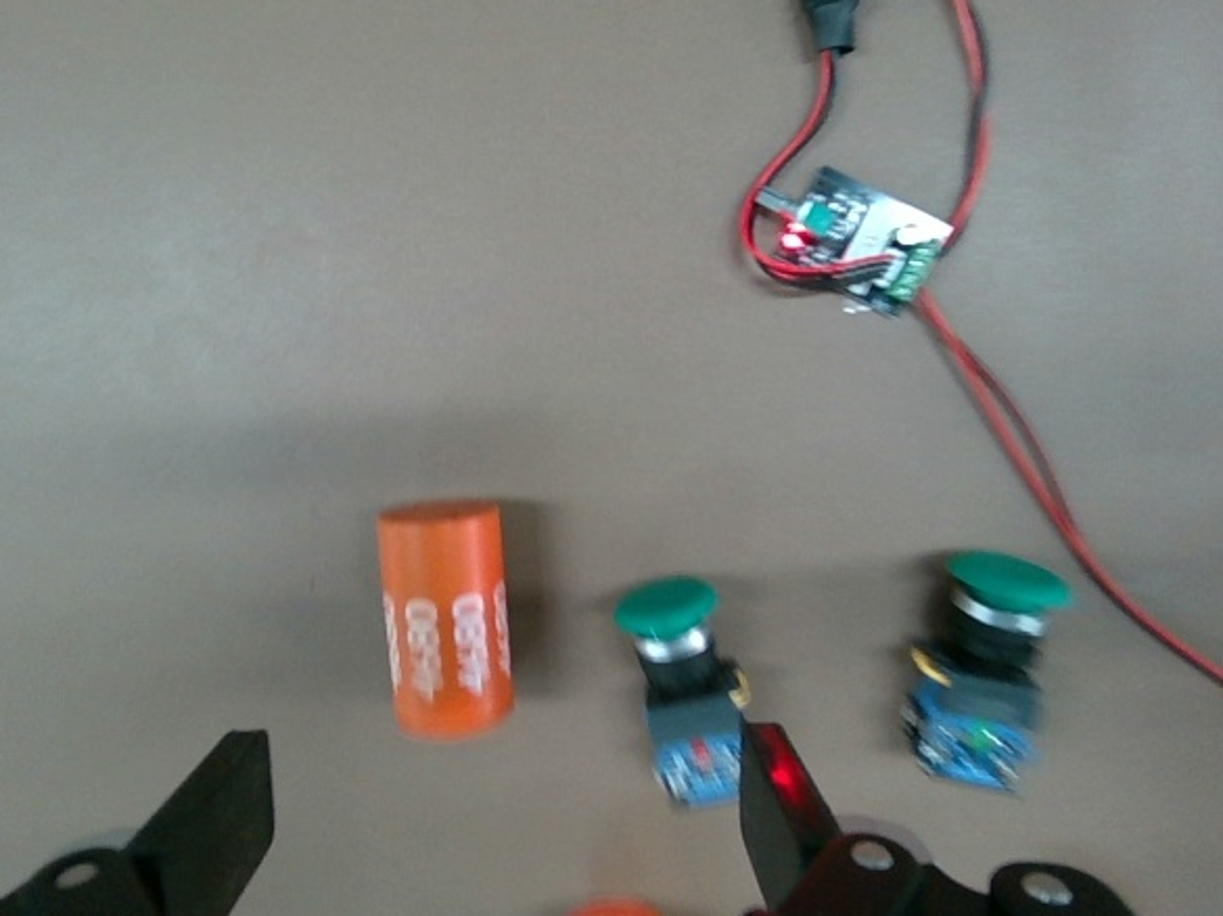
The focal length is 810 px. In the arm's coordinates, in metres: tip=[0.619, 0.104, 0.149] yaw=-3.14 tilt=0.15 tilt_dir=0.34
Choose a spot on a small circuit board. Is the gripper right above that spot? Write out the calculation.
Small circuit board: at (858, 239)
Going straight down, the gripper lands at: (592, 542)
Offset right in the image ≈ 0.096 m
Offset up in the image ≈ 0.113 m
Image right, in the arm's axes = (cos(yaw), sin(yaw)) = (cos(-3.14), sin(-3.14)) = (-1.000, -0.002)
Image up, in the arm's axes = (-sin(yaw), cos(yaw)) = (0.002, -1.000)
Move = offset right × image right + offset up × image up = 0.096 × (-1.000, -0.002) + 0.113 × (0.002, -1.000) = (-0.096, -0.113) m
Target = tip + move = (0.619, 0.104) + (-0.096, -0.113) = (0.523, -0.009) m
Length of the move = √((-0.096)² + (-0.113)²) = 0.148 m
Lined up (within 0.02 m)? 0.148 ≥ 0.02, so no
